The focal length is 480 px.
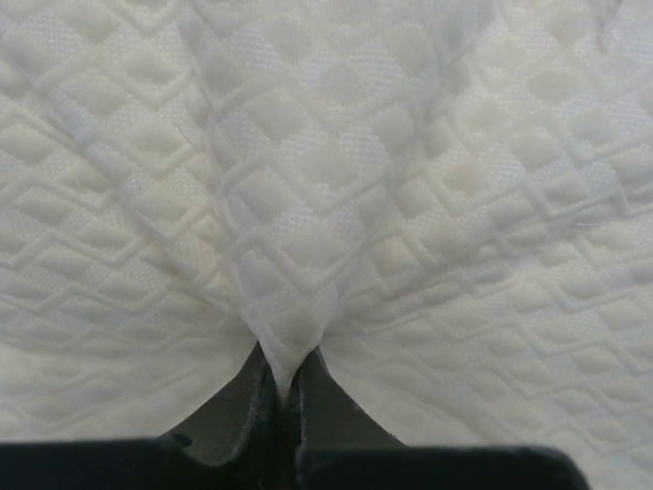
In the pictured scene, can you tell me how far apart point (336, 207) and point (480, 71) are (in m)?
0.057

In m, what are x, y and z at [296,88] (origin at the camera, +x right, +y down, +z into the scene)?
(-0.007, -0.039, 0.120)

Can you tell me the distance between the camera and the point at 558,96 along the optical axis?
0.136 m

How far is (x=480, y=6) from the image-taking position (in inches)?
5.11

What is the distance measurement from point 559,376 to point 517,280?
0.036 m

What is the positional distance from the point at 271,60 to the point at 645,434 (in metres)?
0.173

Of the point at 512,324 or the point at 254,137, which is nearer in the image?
the point at 254,137

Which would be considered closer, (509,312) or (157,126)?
(157,126)

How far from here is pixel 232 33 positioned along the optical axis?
0.120 m

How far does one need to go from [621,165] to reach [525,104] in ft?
0.110

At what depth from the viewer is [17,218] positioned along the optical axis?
0.433 ft

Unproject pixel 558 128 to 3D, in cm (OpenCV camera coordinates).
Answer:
(6.6, -3.3, 13.6)

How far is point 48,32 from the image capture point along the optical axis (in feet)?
0.402

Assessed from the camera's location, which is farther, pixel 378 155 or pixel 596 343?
pixel 596 343

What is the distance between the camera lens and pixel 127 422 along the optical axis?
145 mm

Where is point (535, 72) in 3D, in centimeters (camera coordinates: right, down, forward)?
(5.9, -4.9, 13.6)

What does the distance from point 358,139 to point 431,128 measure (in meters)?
0.025

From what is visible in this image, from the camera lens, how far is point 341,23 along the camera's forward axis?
0.394 ft

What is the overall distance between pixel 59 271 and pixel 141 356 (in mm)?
35

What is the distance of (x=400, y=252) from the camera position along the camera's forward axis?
140 millimetres

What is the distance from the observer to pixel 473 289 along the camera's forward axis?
0.491 ft
